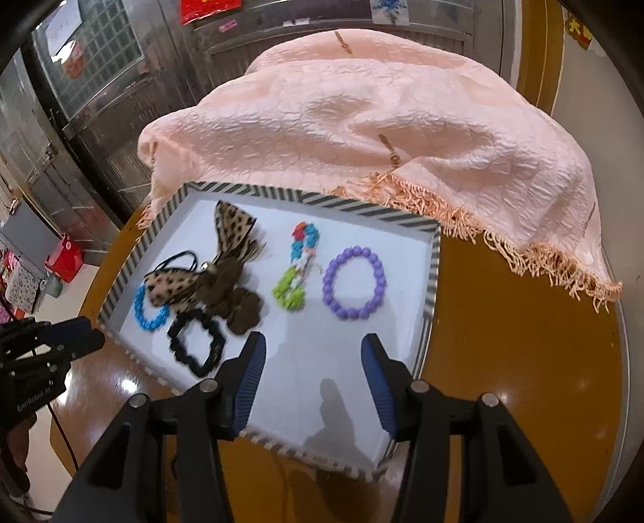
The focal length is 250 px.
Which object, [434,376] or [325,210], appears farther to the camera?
[325,210]

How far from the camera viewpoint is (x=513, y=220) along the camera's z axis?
0.690 feet

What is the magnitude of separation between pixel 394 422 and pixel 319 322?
0.15m

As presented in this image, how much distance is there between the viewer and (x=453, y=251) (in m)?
0.24

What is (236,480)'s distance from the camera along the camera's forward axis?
5.90 inches

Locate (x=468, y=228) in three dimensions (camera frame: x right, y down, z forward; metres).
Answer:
(0.185, -0.055, 0.244)

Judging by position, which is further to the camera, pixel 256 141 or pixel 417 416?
pixel 256 141

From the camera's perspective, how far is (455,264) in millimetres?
227

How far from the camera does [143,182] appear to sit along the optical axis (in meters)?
0.87

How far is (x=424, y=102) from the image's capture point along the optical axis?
208 millimetres

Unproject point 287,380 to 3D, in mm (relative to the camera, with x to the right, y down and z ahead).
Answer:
(-20, 89, 193)

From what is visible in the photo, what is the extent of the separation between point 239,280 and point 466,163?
10.93 inches

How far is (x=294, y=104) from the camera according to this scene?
0.25m

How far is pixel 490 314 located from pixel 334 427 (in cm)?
17.9

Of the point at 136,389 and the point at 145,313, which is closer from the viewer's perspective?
the point at 136,389

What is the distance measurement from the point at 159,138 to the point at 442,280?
45.1cm

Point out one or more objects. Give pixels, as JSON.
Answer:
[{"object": "purple bracelet", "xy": [356, 253]}]

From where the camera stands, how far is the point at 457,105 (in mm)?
191
